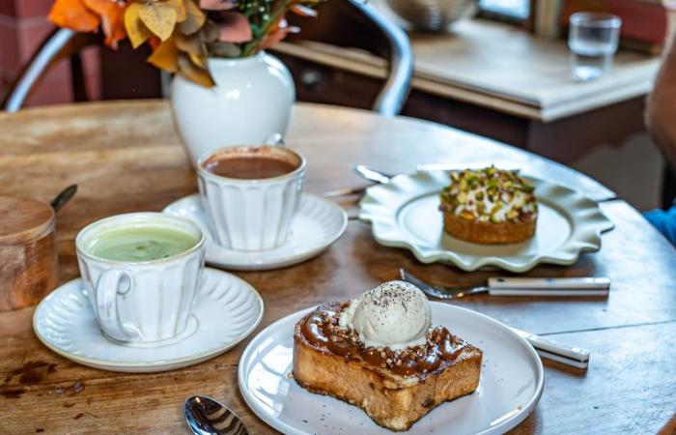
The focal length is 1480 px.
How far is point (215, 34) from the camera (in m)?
1.21
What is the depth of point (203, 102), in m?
1.27
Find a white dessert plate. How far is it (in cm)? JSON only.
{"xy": [433, 245], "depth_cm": 116.2}
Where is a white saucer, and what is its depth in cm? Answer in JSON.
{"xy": [97, 351], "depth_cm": 98.4}
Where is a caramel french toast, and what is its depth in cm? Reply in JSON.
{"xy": [381, 368], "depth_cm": 91.2}
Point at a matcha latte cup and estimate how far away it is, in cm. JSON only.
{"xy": [142, 275], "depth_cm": 96.6}
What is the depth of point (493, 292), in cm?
108.3
